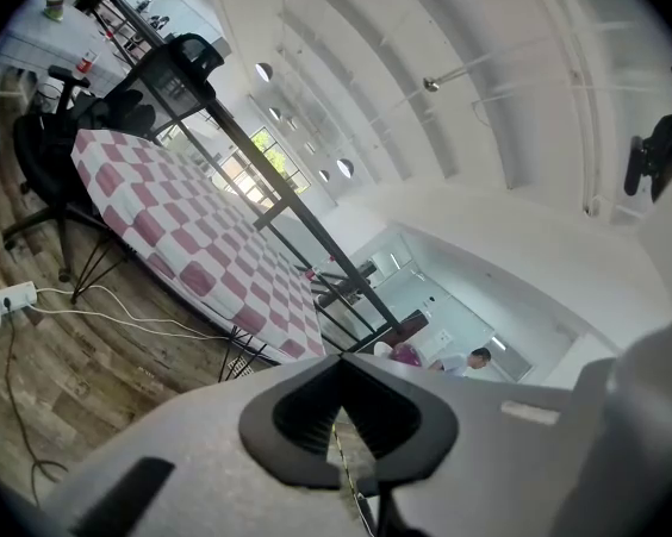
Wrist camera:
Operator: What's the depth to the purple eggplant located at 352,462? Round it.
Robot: I can't find the purple eggplant in this picture.
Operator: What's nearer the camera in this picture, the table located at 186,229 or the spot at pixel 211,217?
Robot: The table located at 186,229.
